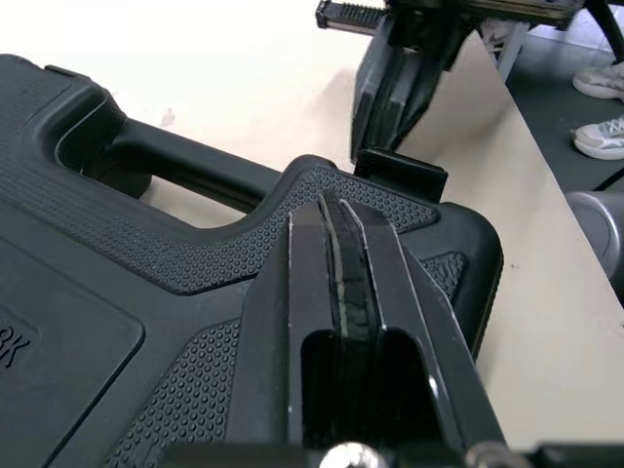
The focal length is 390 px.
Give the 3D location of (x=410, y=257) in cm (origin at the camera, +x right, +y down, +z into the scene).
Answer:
(1.8, 0.5, 7.2)

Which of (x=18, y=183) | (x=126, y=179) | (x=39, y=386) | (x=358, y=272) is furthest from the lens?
(x=126, y=179)

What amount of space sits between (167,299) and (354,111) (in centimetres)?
11.0

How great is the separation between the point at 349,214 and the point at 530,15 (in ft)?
0.422

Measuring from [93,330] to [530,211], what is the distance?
0.178 metres

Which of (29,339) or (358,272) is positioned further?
(29,339)

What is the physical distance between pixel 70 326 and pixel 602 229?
336 mm

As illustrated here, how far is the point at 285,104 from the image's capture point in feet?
0.804

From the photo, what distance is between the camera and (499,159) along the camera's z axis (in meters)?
0.196

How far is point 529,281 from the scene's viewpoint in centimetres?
15.3

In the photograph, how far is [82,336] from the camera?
9.7 cm

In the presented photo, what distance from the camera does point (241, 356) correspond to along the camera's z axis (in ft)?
0.212

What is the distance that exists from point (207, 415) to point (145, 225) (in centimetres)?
5.9

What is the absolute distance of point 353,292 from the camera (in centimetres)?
6.3

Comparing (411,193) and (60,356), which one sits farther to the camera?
(411,193)

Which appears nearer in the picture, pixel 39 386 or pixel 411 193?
pixel 39 386

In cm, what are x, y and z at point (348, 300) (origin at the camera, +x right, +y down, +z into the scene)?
(0.6, 1.1, 6.2)

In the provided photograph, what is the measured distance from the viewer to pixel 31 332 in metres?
0.099

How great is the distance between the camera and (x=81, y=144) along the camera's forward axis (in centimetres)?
16.2

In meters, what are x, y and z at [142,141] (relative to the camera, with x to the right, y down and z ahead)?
(-0.078, -0.042, 0.176)

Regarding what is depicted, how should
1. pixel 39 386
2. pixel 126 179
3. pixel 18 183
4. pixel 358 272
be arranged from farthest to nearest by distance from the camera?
pixel 126 179, pixel 18 183, pixel 39 386, pixel 358 272

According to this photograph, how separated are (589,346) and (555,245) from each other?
0.150ft

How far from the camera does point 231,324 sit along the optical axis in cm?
9.5
